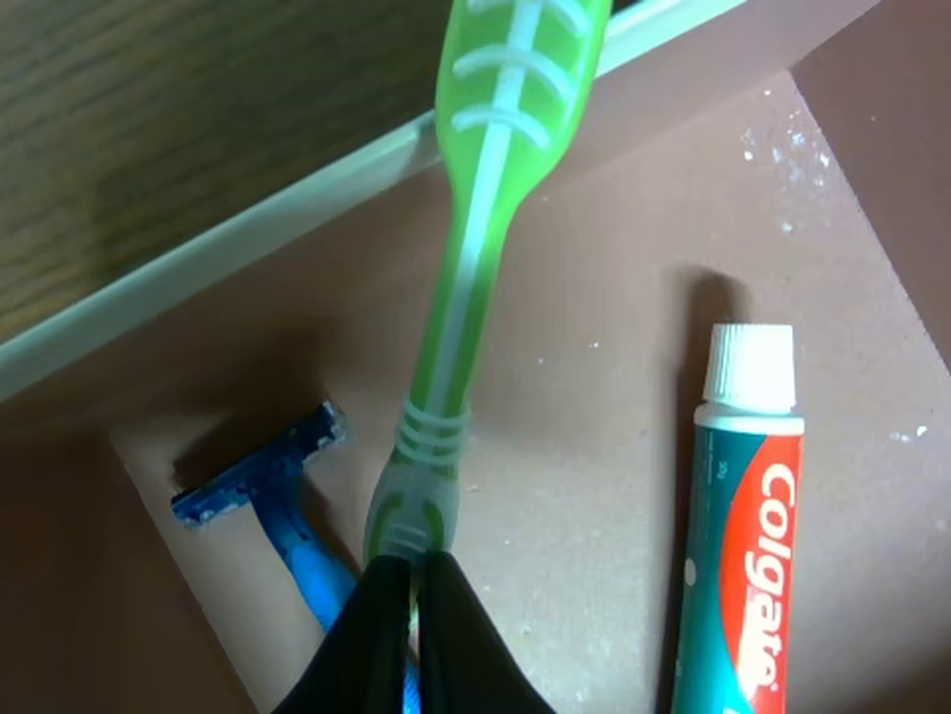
The distance from the camera to the toothbrush is 6.5 cm.
From the hand's current position, the toothbrush is to the right.
The toothpaste tube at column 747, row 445 is positioned to the gripper's right.
Ignoring sideways offset, the toothpaste tube is ahead of the fingertips along the tool axis by 4.3 cm.
